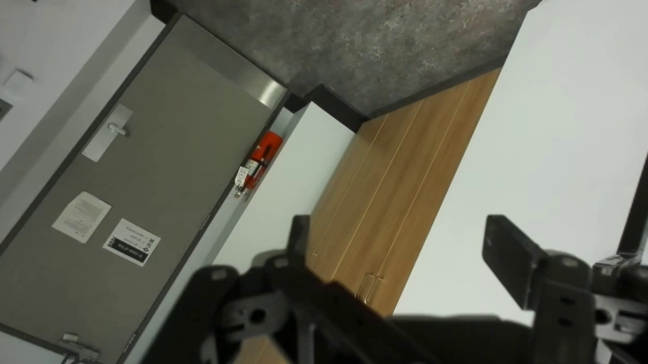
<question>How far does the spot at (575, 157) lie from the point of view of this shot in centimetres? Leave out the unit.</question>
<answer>83</answer>
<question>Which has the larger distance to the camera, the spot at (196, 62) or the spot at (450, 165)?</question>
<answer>spot at (196, 62)</answer>
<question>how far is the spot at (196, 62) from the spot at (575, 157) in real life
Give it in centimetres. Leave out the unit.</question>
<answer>256</answer>
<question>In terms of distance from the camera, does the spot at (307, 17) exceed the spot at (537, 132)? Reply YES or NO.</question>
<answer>YES</answer>
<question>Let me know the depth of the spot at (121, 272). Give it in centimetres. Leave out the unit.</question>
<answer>244</answer>
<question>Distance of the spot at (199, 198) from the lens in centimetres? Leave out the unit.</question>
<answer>263</answer>
